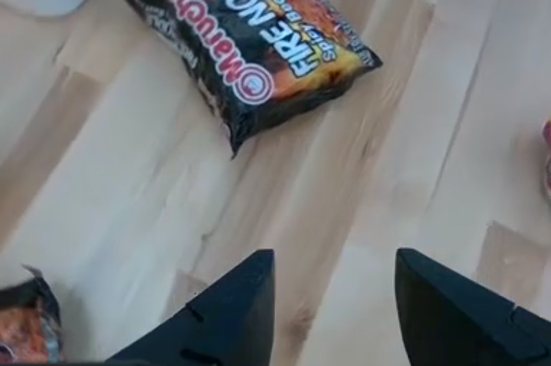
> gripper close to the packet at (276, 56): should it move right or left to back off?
right
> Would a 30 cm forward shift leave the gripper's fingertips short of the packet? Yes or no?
no
